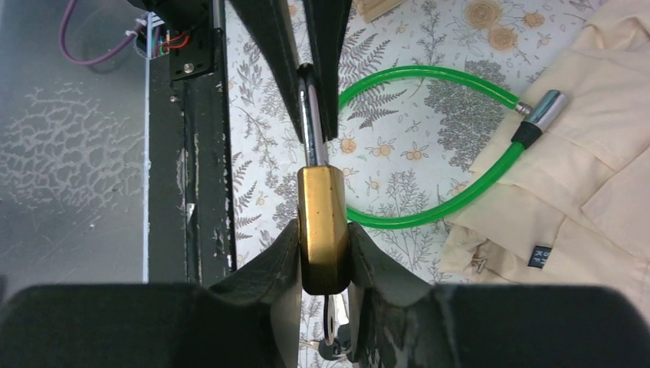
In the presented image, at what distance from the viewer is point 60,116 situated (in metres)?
0.530

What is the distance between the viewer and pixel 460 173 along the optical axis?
1.169 ft

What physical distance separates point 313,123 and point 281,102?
331mm

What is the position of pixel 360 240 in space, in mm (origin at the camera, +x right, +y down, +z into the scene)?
(11, 18, 115)

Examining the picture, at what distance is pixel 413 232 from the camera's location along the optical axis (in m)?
0.356

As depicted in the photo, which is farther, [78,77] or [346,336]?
[78,77]

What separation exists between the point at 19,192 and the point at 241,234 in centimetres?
39.9

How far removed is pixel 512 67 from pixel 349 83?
0.184 meters

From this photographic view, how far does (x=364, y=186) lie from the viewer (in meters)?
0.380

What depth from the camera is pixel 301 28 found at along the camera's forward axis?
443 millimetres

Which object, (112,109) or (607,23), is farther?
(112,109)

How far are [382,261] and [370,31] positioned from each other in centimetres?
39.2

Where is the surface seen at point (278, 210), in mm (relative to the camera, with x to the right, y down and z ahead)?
(-60, 27, 401)

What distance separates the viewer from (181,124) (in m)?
0.461

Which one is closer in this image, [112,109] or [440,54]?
[440,54]

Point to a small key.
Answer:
(329, 323)

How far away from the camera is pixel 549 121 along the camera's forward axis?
305 millimetres

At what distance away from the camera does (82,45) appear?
0.552 meters
